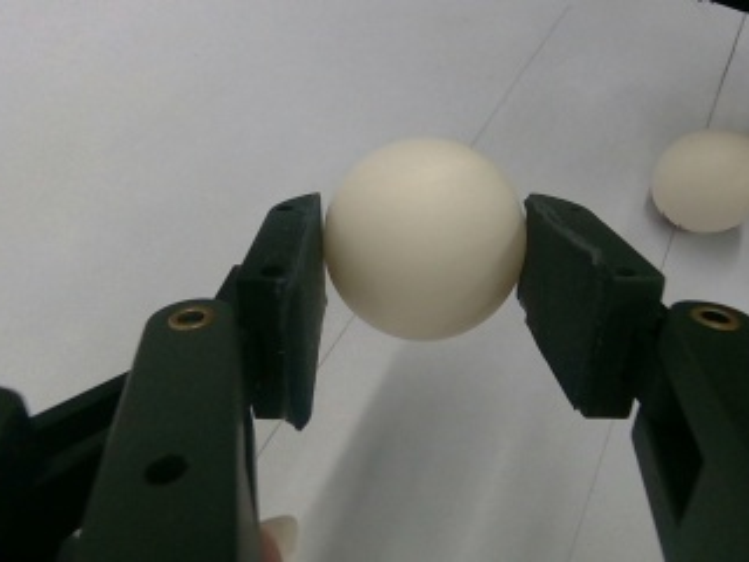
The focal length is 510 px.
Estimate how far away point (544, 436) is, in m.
0.159
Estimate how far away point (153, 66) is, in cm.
23.4
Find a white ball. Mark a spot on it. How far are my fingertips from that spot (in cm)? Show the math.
Where the fingertips would meet: at (412, 259), depth ~ 10.8 cm
White ball: at (712, 174), depth ~ 18.5 cm
Forward = object depth - fingertip depth = 18.5 - 10.8 = 7.7 cm
Right of the fingertips ~ 11.4 cm
Down from the fingertips ~ -3.5 cm
Total distance = sqrt(forward**2 + right**2 + down**2) = sqrt(7.7**2 + 11.4**2 + (-3.5)**2) = 14.2 cm
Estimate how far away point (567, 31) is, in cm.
28.6
